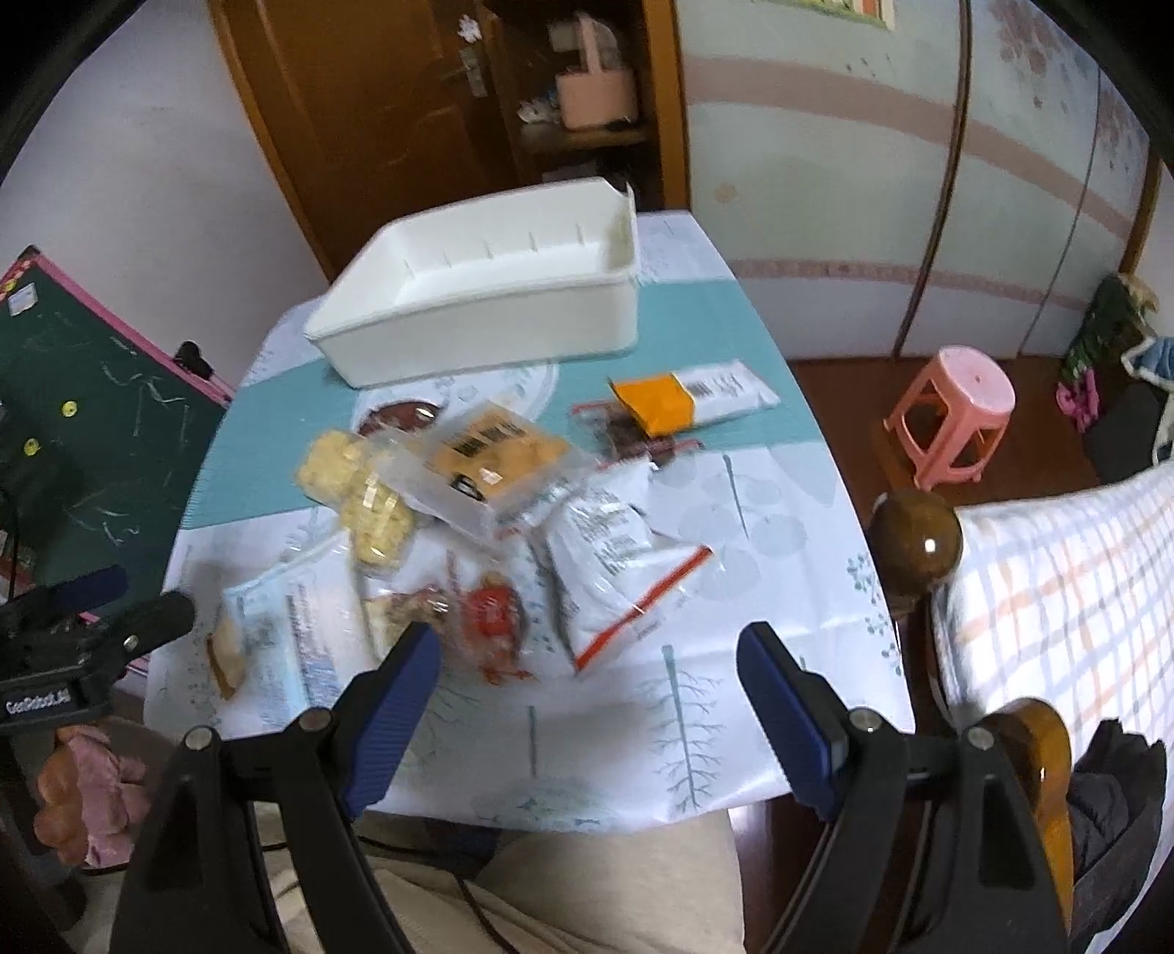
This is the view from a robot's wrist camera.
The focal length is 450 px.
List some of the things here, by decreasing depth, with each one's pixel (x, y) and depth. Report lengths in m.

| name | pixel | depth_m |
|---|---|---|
| white plastic bin | [545, 272] | 0.470 |
| yellow snack packet | [335, 459] | 0.323 |
| white plastic snack bag | [717, 392] | 0.297 |
| orange and white packet | [662, 405] | 0.280 |
| yellow snack packet | [381, 525] | 0.280 |
| white plastic snack bag | [300, 625] | 0.231 |
| white plastic snack bag | [618, 578] | 0.215 |

